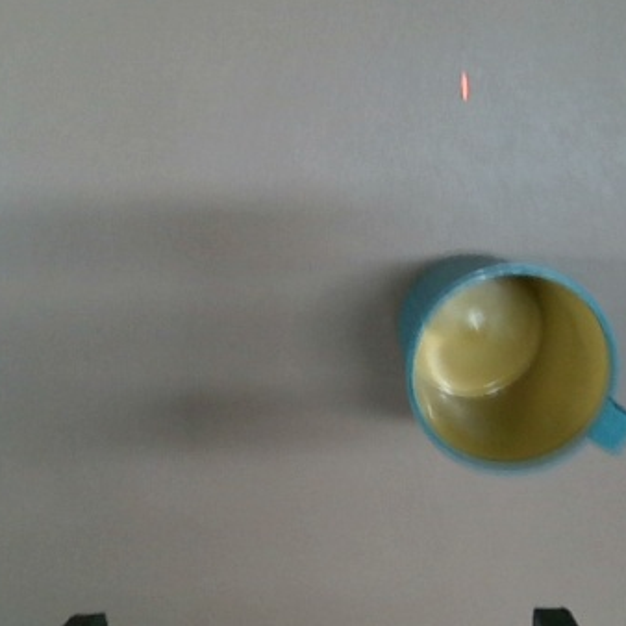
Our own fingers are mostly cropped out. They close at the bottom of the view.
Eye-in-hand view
> i need the depth for the cup
Round it. Write numbers in words.
thirty-seven centimetres
> Does the end effector need a leftward or rightward shift to align with the cup?
right
> quick one: wrist camera frame, up or down for the fingers to point at the cup
up
